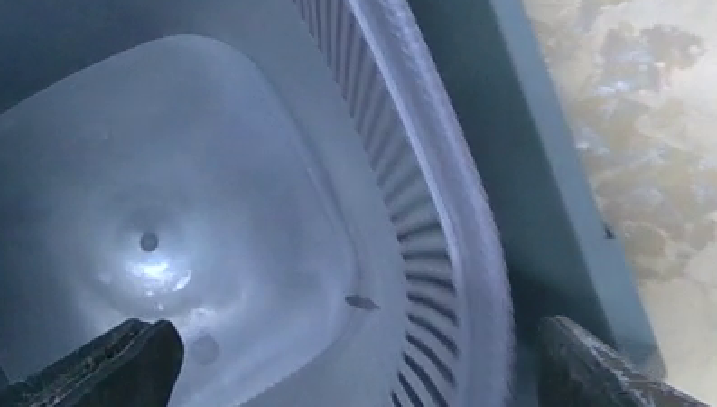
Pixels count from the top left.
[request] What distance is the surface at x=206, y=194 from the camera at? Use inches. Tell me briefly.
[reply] The depth of the surface at x=206, y=194 is 17.0 inches.
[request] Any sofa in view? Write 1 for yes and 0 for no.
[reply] 0
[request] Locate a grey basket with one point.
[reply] x=64, y=91
